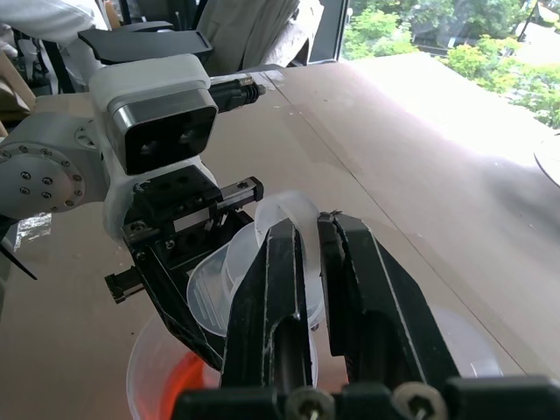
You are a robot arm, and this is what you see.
Measure the spot at (434,258) to the spot at (471,155), straight line. I need it in inches. Round it.
Answer:
9 inches
The spot at (471,155) closer than the spot at (437,251)? Reply YES or NO.
Answer:
NO
the depth at the spot at (82,17)? I need it in inches. Round it.
Answer:
40 inches
